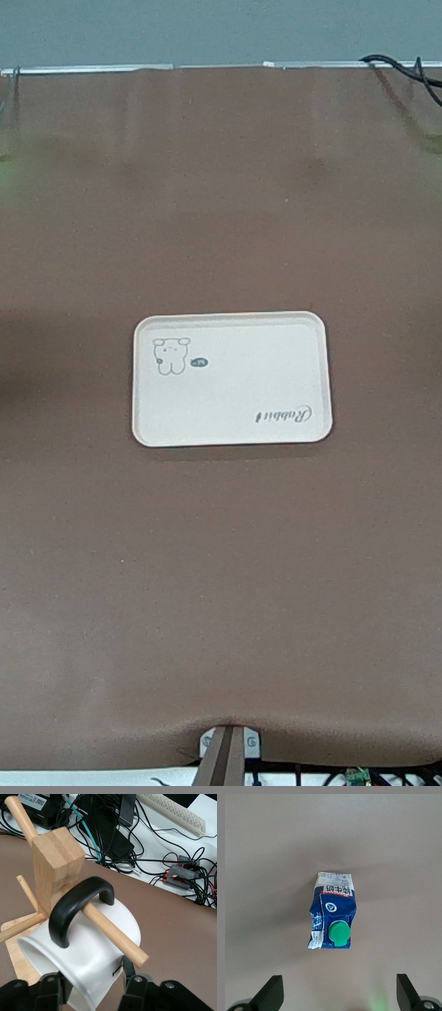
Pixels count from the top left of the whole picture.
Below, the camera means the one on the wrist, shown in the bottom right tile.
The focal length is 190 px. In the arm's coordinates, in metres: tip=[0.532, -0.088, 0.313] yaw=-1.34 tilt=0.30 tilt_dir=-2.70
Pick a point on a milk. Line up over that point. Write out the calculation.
Milk: pixel (334, 919)
Where the gripper would land: (338, 914)
Gap right in the picture: about -0.007 m
Gap up in the picture: about -0.007 m
Picture right, in the arm's axes = (cos(yaw), sin(yaw)) = (cos(-1.34), sin(-1.34)) = (0.229, -0.973)
Picture up, in the arm's axes = (-sin(yaw), cos(yaw)) = (0.973, 0.229)
Move = gap right * picture right + gap up * picture up = -0.007 * (0.229, -0.973) + (-0.007) * (0.973, 0.229) = (-0.008, 0.005) m
Goal = tip + move = (0.532, -0.088) + (-0.008, 0.005) = (0.524, -0.083) m
Distance to move = sqrt((-0.008)^2 + 0.005^2) = 0.009 m
Lined up to begin with (within 0.02 m)? 0.009 < 0.02, so yes
